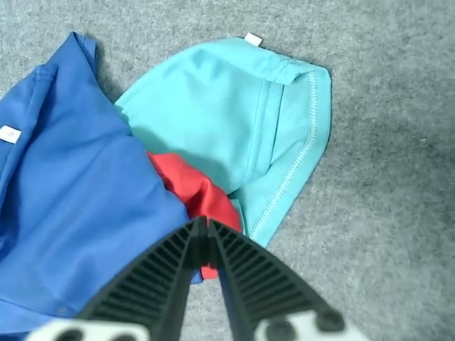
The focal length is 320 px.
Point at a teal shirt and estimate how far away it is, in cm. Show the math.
Location: (221, 121)
Opposite edges: (175, 55), (310, 173)
Apparent size = √((310 - 175)² + (173 - 55)²) = 179 px
Physical size ≈ 13.2 cm
Distance from the camera = focal length · physical size / apparent size = 320 · 13.2 / 179 = 23.6 cm
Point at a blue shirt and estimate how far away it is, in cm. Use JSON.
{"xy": [65, 185], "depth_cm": 21.7}
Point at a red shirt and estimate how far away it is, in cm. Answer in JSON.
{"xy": [195, 195], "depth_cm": 20.9}
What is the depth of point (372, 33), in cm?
22.6
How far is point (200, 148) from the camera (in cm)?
23.0
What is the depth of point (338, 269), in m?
0.24
